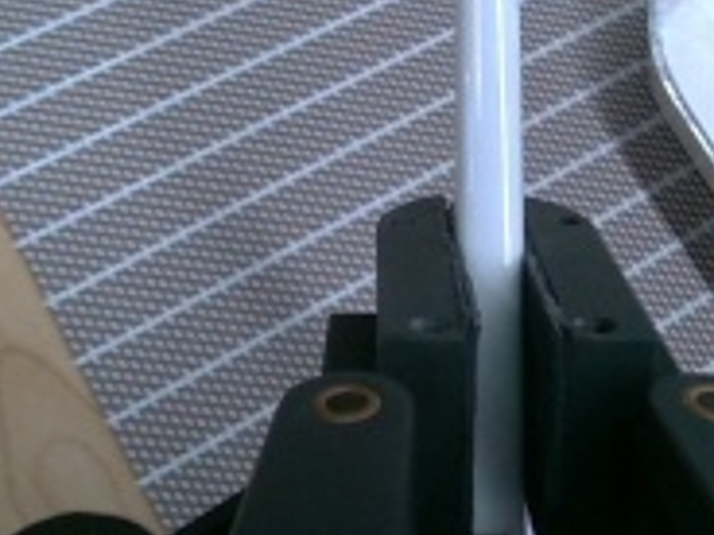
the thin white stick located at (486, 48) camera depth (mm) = 93
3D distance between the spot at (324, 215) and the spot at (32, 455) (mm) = 70
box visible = false
